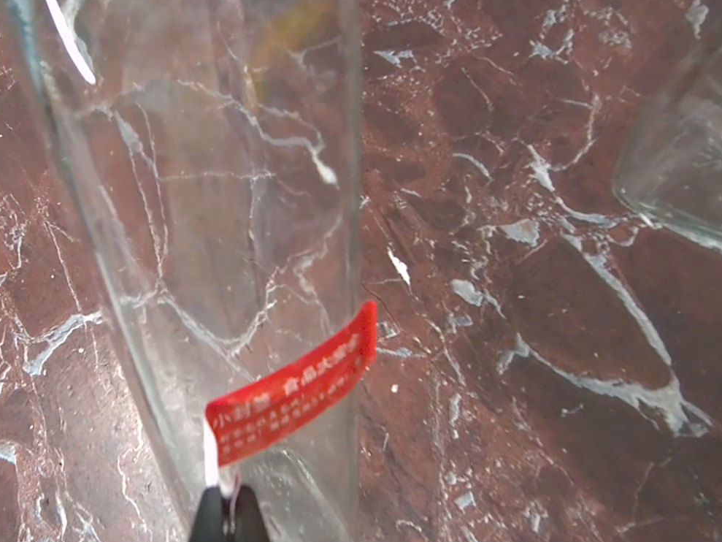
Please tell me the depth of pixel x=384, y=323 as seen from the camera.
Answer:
Its depth is about 224 millimeters.
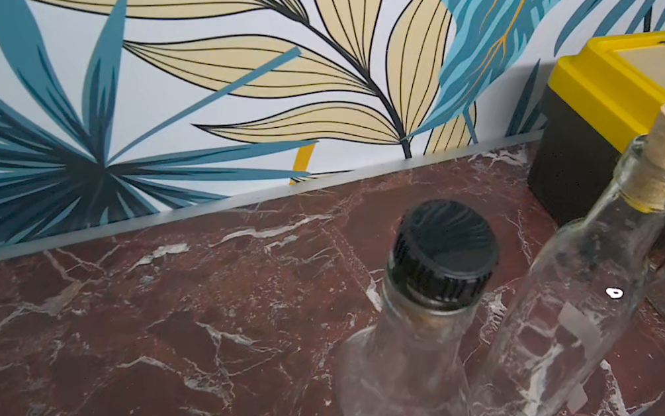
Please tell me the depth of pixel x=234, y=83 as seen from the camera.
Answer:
Its depth is about 469 millimeters.
